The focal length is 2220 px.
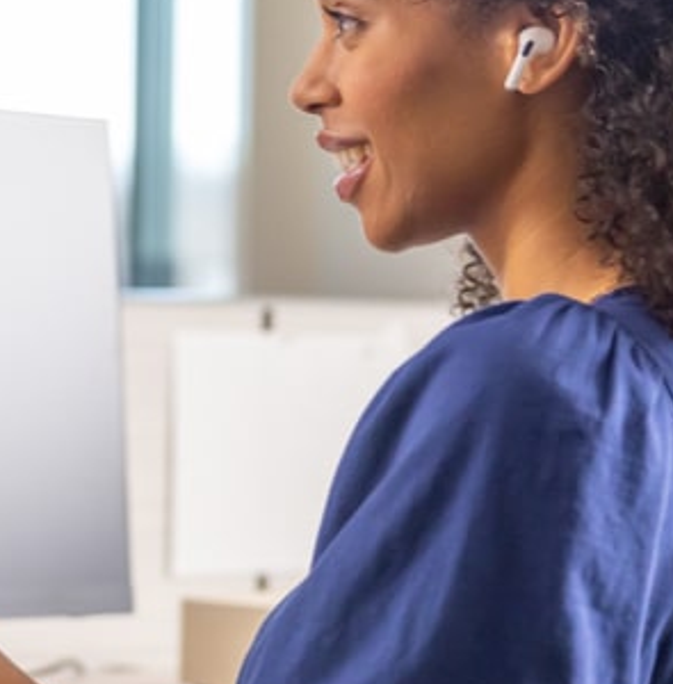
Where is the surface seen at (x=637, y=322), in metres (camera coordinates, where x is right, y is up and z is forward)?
(0.13, 0.01, 0.94)

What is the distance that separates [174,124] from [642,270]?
6.14 metres

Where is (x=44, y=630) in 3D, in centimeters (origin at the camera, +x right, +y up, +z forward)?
(-26, -25, 193)

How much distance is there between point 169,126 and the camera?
7044 mm

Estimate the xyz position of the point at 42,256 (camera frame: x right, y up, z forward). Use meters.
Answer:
(-0.22, 0.06, 1.65)

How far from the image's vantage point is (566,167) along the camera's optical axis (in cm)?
101

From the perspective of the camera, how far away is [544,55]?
98 cm

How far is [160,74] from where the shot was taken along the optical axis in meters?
7.03

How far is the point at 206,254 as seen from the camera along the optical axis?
22.9 ft

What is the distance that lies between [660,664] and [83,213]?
0.87 metres

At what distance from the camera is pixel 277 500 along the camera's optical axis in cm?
202

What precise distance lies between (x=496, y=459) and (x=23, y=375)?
32.4 inches

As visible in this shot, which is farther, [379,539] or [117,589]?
[117,589]

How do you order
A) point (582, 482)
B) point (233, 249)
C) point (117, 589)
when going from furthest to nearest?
point (233, 249) → point (117, 589) → point (582, 482)

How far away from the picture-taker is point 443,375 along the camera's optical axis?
0.90 metres

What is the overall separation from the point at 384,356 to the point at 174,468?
24 centimetres

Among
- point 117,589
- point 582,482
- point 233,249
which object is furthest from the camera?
point 233,249

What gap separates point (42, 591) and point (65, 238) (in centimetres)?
27

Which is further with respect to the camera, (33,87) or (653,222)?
(33,87)

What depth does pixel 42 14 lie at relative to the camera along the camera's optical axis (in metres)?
7.25

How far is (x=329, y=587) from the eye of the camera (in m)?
0.89

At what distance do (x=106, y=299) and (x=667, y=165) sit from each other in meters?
0.78

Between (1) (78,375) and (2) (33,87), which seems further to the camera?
(2) (33,87)
